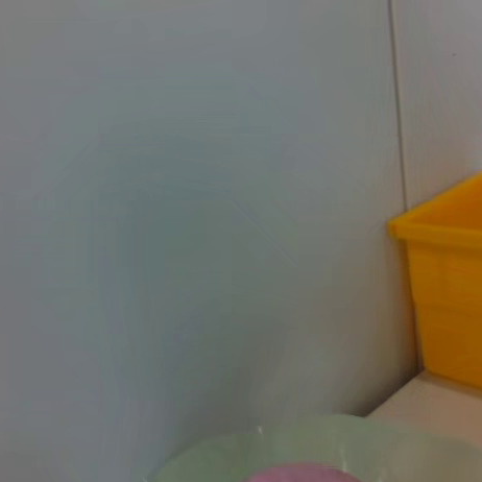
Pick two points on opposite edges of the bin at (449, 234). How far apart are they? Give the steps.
Physical size ≈ 13.1 cm
Opposite edges: (443, 193), (443, 376)
Size in pixels = 376 - 193 = 183 px
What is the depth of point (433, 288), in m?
0.43
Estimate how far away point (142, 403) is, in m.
0.32
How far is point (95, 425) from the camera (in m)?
0.30
